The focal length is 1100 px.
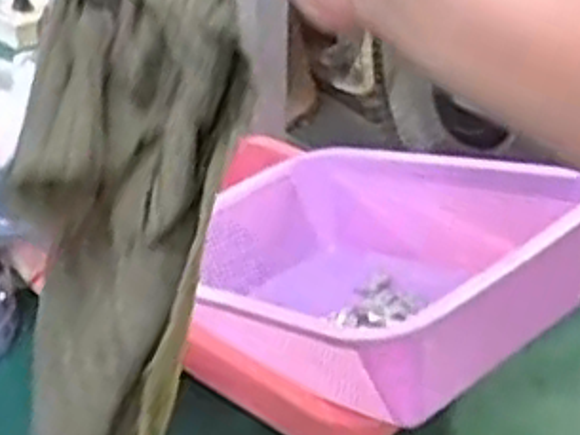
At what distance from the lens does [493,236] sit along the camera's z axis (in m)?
0.779

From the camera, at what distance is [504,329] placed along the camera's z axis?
632 mm

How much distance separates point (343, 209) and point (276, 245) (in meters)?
0.064

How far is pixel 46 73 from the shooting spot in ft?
1.547

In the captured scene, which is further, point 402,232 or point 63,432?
point 402,232

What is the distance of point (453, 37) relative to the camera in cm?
39.2

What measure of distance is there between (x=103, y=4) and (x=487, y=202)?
14.52 inches

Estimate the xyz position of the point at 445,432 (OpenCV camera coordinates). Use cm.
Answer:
(10.3, 14.2, 73.3)

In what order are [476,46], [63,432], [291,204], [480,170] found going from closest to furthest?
[476,46], [63,432], [480,170], [291,204]

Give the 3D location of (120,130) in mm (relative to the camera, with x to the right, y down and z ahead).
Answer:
(-72, -37, 469)

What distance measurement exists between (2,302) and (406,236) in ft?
1.005

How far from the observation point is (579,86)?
14.96 inches

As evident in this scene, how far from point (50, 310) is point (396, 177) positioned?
36.8cm

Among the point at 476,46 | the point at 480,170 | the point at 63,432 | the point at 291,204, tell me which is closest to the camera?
the point at 476,46

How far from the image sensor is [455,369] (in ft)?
2.004

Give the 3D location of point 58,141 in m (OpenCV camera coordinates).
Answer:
(-0.097, -0.032, 0.459)

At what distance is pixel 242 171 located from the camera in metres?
0.902

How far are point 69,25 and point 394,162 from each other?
0.378 m

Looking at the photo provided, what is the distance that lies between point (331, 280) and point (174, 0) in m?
0.471

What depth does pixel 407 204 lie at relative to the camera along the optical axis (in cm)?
81.5

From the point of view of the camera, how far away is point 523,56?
383mm

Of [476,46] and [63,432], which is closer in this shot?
[476,46]

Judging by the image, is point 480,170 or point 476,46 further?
point 480,170
